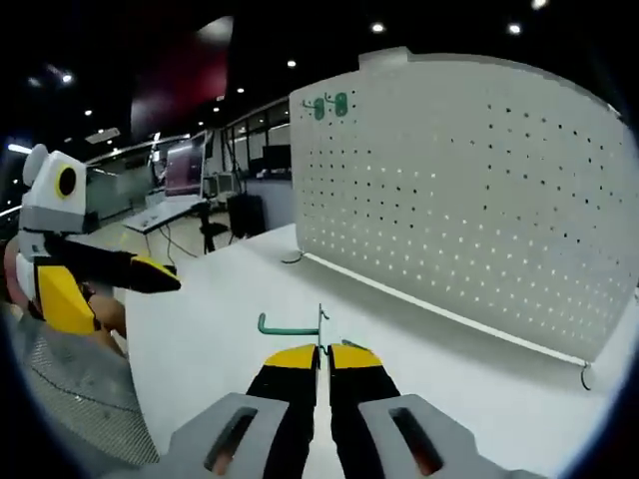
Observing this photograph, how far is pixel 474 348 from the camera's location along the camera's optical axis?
0.213 m

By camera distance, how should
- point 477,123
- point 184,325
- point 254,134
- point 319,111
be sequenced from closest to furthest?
point 477,123 < point 184,325 < point 319,111 < point 254,134

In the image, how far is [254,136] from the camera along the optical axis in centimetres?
474.4

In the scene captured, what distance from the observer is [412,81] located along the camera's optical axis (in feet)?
0.661

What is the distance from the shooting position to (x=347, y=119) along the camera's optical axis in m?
0.296

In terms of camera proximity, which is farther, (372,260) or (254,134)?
(254,134)

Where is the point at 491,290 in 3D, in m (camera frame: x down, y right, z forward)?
(0.062, 0.236, 0.221)

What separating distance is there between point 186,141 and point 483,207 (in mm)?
917

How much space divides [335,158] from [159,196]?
4.082 metres

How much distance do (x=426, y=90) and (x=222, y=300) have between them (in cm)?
45.9

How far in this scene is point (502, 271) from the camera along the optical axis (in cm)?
20.4

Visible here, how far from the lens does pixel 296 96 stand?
0.348 meters

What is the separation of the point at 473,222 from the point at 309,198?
1.006 ft

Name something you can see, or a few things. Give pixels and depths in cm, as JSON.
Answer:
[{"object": "board", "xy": [469, 190], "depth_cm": 21.2}, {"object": "green hook", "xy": [293, 331], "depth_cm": 27.7}]

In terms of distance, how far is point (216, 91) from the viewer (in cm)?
40.7

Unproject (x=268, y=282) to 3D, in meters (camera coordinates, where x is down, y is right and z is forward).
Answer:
(0.070, -0.105, 0.393)

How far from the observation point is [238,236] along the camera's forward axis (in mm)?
2703

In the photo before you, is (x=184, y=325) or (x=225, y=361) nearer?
(x=225, y=361)
